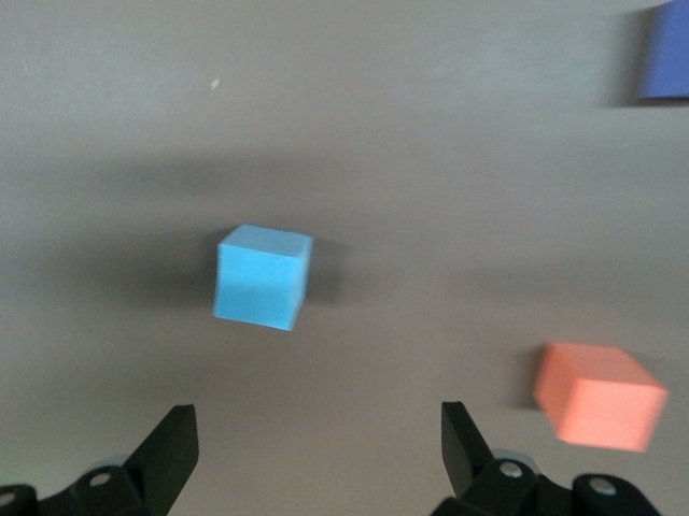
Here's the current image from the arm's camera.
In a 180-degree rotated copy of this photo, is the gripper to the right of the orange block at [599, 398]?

Yes.

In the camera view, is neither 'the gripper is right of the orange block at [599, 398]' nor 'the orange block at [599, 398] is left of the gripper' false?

No.

